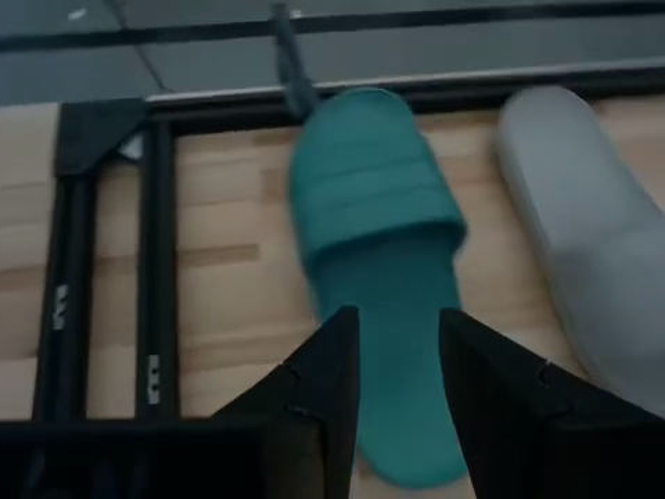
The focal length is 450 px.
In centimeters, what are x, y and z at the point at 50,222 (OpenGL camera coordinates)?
(-18.2, 1.7, -30.0)

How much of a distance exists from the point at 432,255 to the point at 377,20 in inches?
59.29

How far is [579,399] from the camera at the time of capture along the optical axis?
2.38 inches

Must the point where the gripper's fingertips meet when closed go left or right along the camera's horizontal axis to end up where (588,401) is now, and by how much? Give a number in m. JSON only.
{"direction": "right", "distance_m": 0.019}

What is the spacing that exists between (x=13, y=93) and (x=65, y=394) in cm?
150.0

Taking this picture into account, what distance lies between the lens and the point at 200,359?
0.285 meters

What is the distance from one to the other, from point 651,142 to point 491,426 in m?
0.390

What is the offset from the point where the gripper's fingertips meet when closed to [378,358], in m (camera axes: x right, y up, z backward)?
(0.011, -0.044, -0.154)

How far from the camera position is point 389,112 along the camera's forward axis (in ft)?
1.051

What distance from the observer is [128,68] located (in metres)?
1.439

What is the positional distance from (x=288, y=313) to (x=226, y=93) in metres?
0.175

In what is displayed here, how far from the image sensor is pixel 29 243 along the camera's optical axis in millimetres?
302

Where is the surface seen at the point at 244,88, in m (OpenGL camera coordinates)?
(-0.067, 0.124, -0.350)

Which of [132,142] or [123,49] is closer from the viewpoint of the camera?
[132,142]

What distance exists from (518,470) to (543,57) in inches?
69.23

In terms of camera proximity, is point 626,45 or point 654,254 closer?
point 654,254

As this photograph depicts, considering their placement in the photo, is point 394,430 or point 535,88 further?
point 535,88

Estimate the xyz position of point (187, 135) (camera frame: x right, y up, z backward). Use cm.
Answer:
(-11.0, 8.7, -34.8)

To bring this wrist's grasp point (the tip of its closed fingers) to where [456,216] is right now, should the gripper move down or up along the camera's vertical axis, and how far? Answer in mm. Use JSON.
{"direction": "up", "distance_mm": 39}

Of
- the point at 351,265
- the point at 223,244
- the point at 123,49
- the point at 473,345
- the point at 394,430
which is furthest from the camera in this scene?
the point at 123,49

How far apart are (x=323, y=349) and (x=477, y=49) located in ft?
5.505

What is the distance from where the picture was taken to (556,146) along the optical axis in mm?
319

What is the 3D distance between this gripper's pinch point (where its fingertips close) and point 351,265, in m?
0.161

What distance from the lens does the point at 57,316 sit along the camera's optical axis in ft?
0.903

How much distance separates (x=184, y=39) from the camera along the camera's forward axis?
1490mm

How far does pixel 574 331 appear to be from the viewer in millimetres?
279

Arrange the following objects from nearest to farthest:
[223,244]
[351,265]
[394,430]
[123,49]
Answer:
[394,430] < [351,265] < [223,244] < [123,49]
